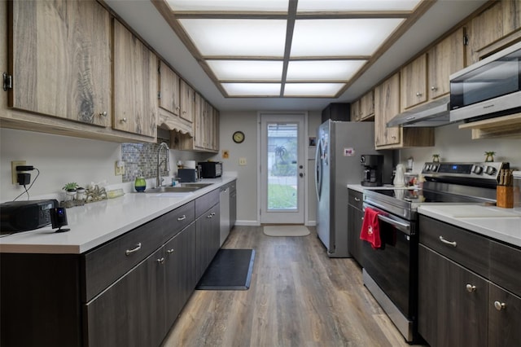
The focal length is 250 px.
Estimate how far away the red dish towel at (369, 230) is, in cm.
208.2
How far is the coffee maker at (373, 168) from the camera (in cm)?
294.7
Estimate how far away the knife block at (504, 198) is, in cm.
147.1
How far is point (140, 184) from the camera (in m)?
2.28
